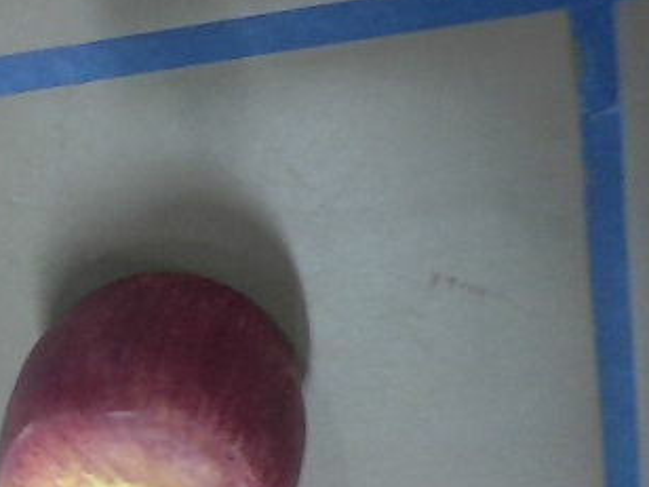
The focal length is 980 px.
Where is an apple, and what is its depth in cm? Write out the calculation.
Pixel: (154, 452)
Opposite edges: (6, 412), (299, 485)
Apparent size = sqrt((299 - 6)^2 + (485 - 412)^2) = 302 px
True size ≈ 6.9 cm
Depth = focal length * true size / apparent size = 980 * 6.9 / 302 = 22.4 cm
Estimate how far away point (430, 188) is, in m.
0.235
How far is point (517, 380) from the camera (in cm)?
25.8
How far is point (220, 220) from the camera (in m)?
0.244
